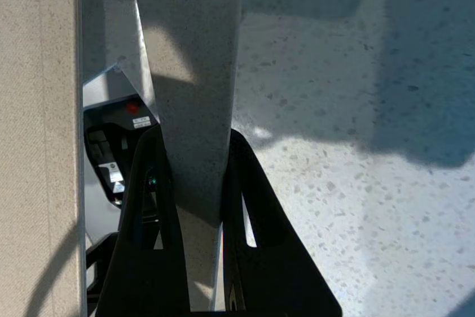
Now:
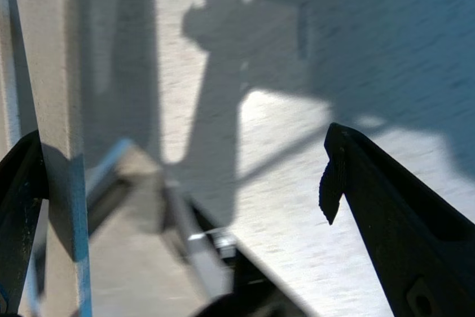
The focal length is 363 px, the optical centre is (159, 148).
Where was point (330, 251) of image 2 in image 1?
[338, 240]
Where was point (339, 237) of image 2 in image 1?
[355, 227]
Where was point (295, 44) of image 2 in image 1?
out of view
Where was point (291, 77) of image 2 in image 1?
[391, 34]
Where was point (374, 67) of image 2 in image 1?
out of view
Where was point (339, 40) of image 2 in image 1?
out of view
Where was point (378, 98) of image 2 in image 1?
out of view
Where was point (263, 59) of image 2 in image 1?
out of view
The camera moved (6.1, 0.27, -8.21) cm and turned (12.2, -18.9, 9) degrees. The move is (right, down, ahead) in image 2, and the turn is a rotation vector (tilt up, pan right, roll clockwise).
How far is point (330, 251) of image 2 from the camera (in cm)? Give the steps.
In image 1: (338, 240)
Lens distortion: small
With the camera's turn undone = (338, 240) rotated by (-12.2, 18.9, -9) degrees = (579, 317)
Disparity in x = 579 − 330 = 249 px
Pixels from centre = 579 − 159 = 420 px
Depth = (focal length × move right − pixels from centre × move ahead) / disparity = (363 × 6.1 − 420 × (-8.21)) / 249 = (2214.3 − (-3448.2)) / 249 = 5662.5 / 249 = 22.7 cm
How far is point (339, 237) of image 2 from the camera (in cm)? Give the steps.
In image 1: (355, 227)
Lens distortion: small
With the camera's turn undone = (355, 227) rotated by (-12.2, 18.9, -9) degrees = (602, 296)
Disparity in x = 602 − 339 = 263 px
Pixels from centre = 602 − 159 = 443 px
Depth = (focal length × move right − pixels from centre × move ahead) / disparity = (363 × 6.1 − 443 × (-8.21)) / 263 = (2214.3 − (-3637.03)) / 263 = 5851.33 / 263 = 22.2 cm
